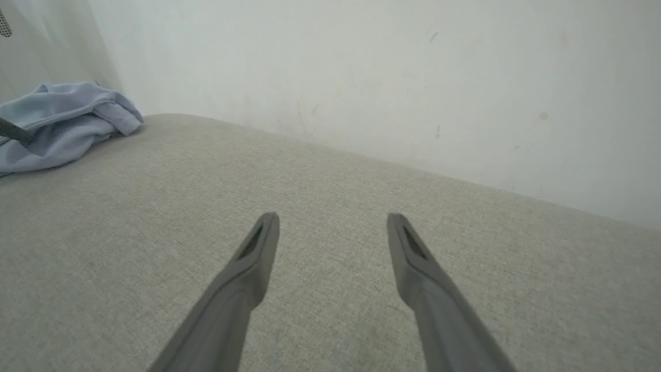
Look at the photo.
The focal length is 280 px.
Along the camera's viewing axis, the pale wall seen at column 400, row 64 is 0.409 m out.
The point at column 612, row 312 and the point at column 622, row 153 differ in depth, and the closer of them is the point at column 612, row 312.
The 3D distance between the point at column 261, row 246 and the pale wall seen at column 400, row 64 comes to 0.393 m.
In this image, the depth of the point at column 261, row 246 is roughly 0.091 m.
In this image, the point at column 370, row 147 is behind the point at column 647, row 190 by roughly 0.194 m.
